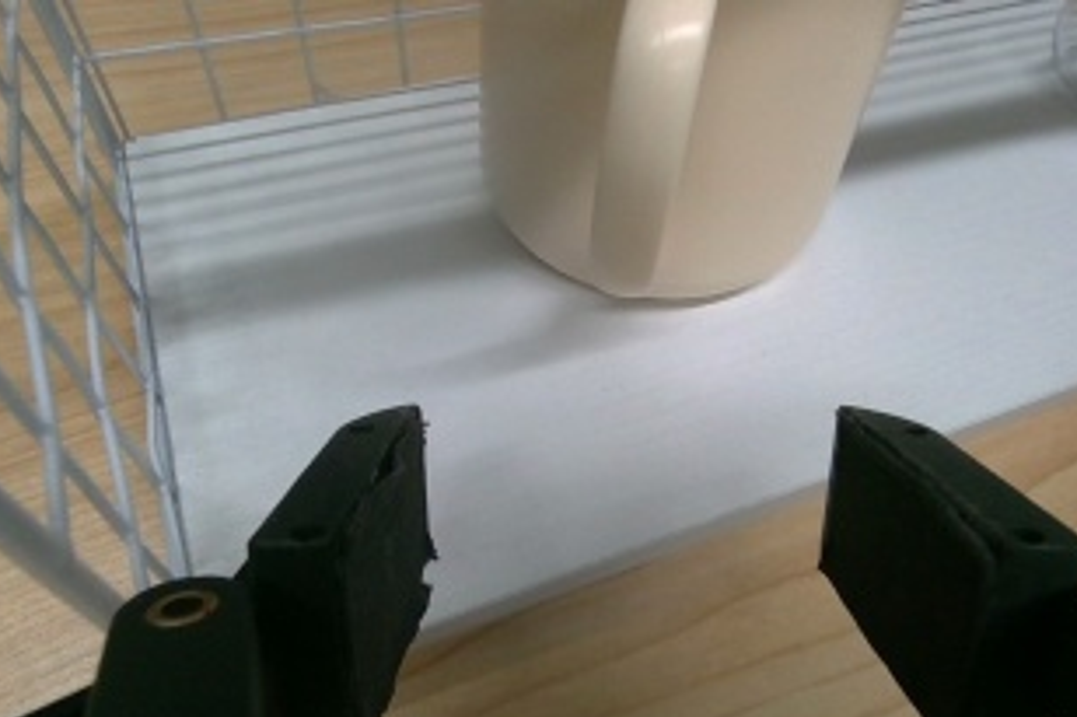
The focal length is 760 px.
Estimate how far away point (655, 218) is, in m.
0.113
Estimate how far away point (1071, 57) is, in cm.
23.5
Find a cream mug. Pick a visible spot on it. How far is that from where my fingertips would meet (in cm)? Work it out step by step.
Where the fingertips would meet: at (617, 470), depth ≈ 11.4 cm
Cream mug: at (673, 106), depth ≈ 10.1 cm
Forward = object depth - fingertip depth = 10.1 - 11.4 = -1.3 cm
Right of the fingertips ≈ 0.6 cm
Down from the fingertips ≈ -4.9 cm
Total distance = sqrt(forward^2 + right^2 + down^2) = sqrt((-1.3)^2 + 0.6^2 + (-4.9)^2) = 5.1 cm
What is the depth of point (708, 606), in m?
0.153
